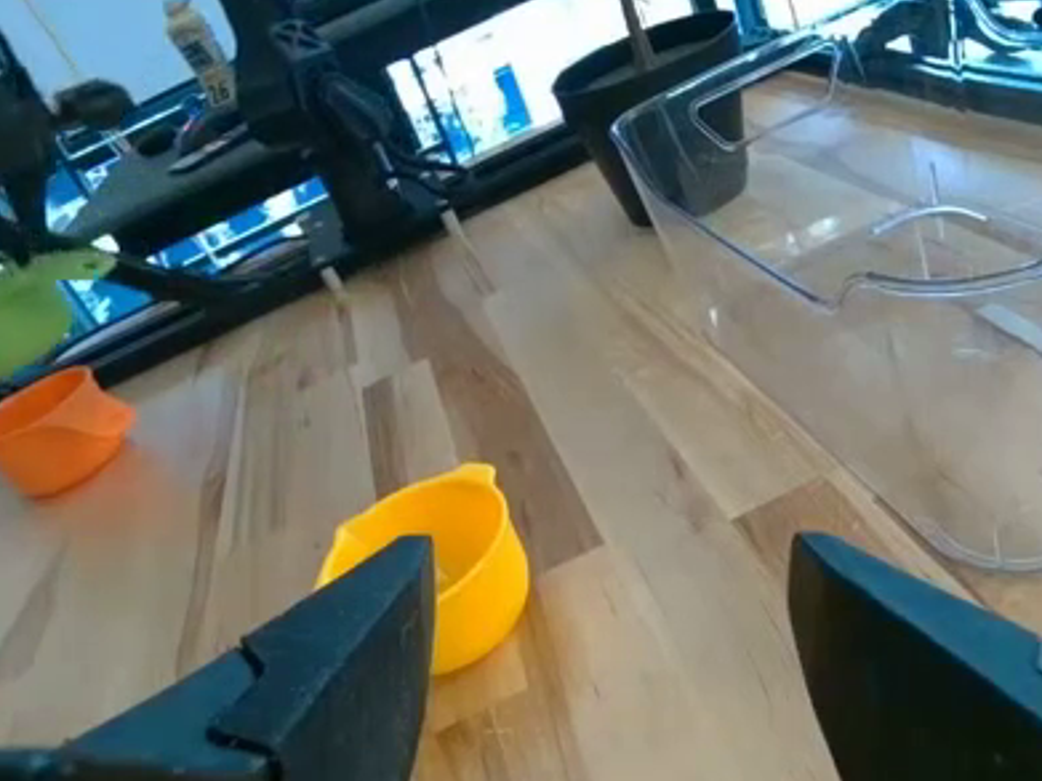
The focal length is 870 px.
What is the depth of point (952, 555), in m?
0.265
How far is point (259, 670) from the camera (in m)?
0.068
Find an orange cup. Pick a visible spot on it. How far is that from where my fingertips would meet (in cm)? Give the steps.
Where the fingertips would meet: at (624, 570), depth ≈ 10.9 cm
Orange cup: at (49, 435), depth ≈ 55.3 cm
Ahead = object depth - fingertip depth = 55.3 - 10.9 = 44.4 cm
Right of the fingertips ≈ -32.7 cm
Down from the fingertips ≈ -1.0 cm
Total distance = √(ahead² + right² + down²) = √(44.4² + (-32.7)² + (-1.0)²) = 55.2 cm
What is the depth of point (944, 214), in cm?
43.6
